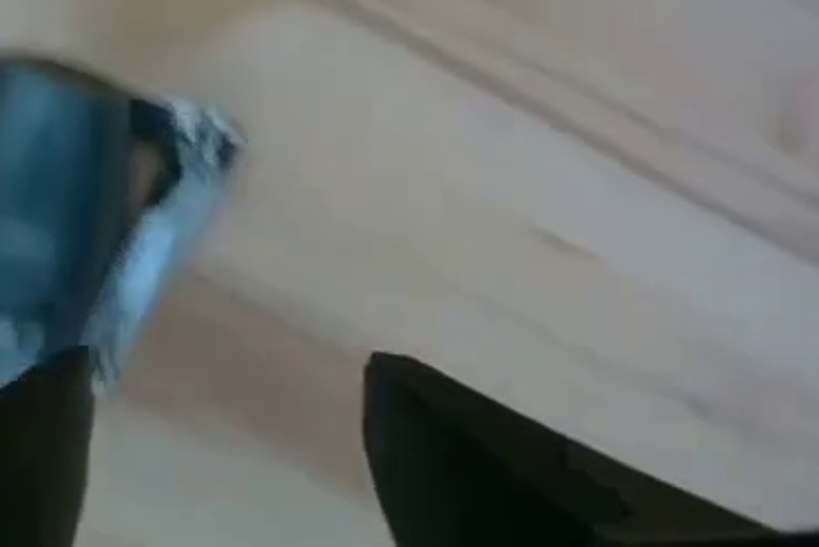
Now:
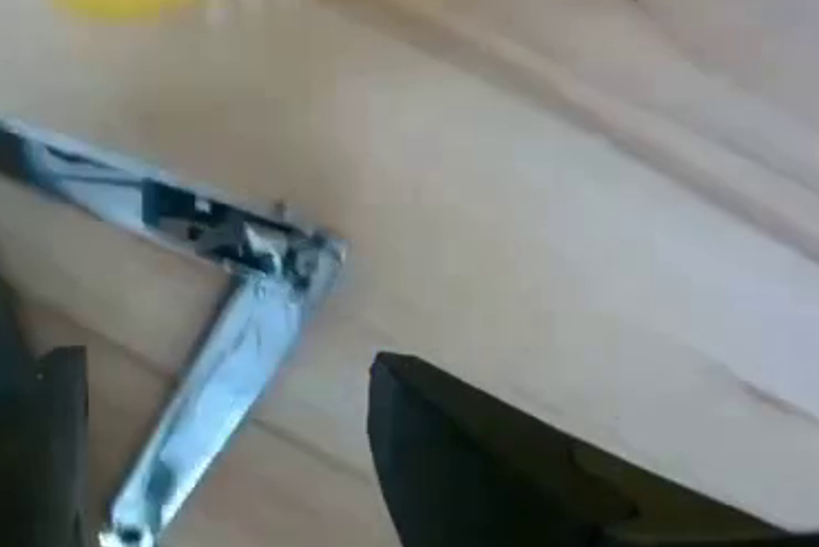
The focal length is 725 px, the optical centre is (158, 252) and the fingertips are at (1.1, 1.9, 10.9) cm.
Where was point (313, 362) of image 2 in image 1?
[229, 222]
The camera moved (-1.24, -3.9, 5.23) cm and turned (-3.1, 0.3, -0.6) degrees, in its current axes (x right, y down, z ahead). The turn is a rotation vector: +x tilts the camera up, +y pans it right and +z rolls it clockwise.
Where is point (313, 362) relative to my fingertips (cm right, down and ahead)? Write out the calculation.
Match in image 1: (229, 222)
Lens distortion: small
Without the rotation = (229, 222) rotated by (3.1, -0.3, 0.6) degrees = (226, 183)
Disparity in y = 183 - 362 = -179 px
Pixels from centre = 183 - 252 = -69 px
Depth = (focal length * move down - pixels from centre * move ahead) / disparity = (725 * (-3.9) - (-69) * 5.23) / (-179) = (-2827.5 - (-360.87)) / (-179) = -2466.63 / (-179) = 13.8 cm
Right of the camera = (x - centre x) * depth / focal length = (313 - 158) * 13.8 / 725 = 3.0 cm
Down from the camera = (y - centre y) * depth / focal length = (362 - 252) * 13.8 / 725 = 2.1 cm
Offset = (right, down, depth) - fingertips = (3.0, 2.1, 13.8) - (1.1, 1.9, 10.9) = (1.9, 0.2, 2.9) cm
Between the fingers? no
